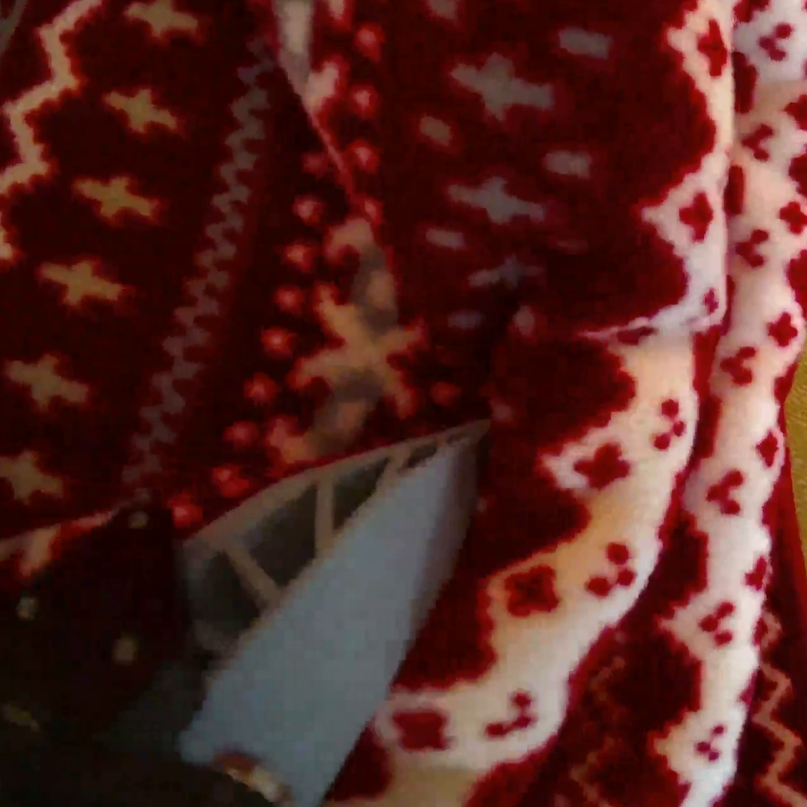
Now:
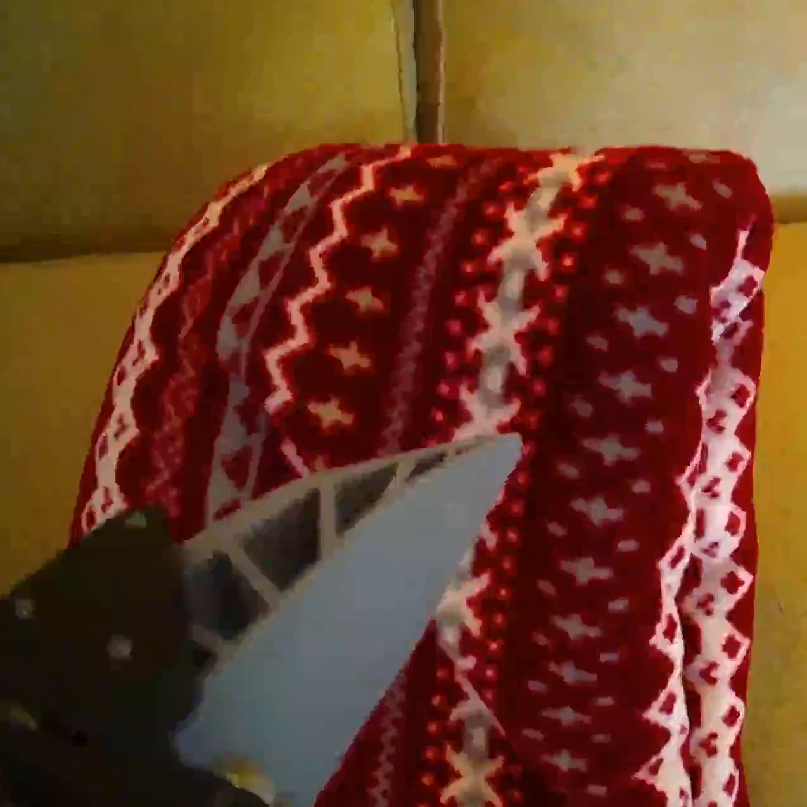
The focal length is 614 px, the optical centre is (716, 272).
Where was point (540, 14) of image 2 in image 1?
out of view
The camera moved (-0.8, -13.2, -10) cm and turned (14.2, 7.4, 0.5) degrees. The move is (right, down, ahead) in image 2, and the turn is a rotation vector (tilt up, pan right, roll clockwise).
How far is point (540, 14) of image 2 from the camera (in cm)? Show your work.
In image 1: out of view, so can't triangulate
Estimated depth ≈ 47.4 cm
